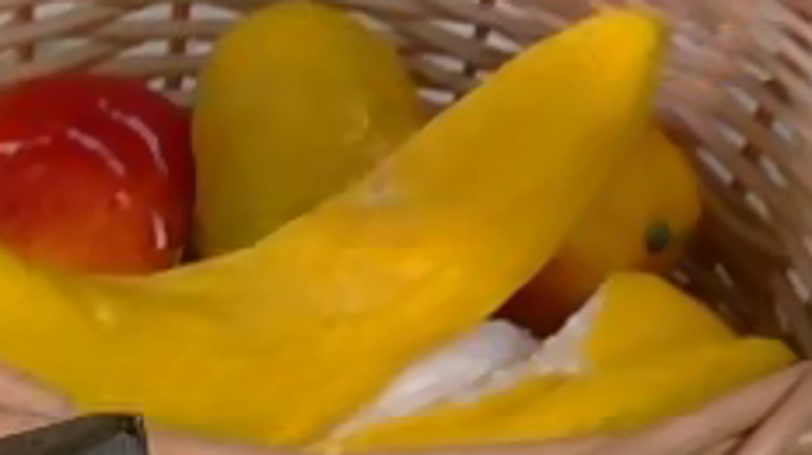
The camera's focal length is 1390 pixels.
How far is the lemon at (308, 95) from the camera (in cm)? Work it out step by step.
Physical size ≈ 4.5 cm
Opposite edges: (198, 160), (394, 46)
Size in pixels = √((394 - 198)² + (160 - 46)²) = 227 px
Depth = focal length · physical size / size in pixels = 1390 · 4.5 / 227 = 27.6 cm
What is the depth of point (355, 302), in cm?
21.6
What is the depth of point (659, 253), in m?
0.266
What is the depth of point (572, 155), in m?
0.232
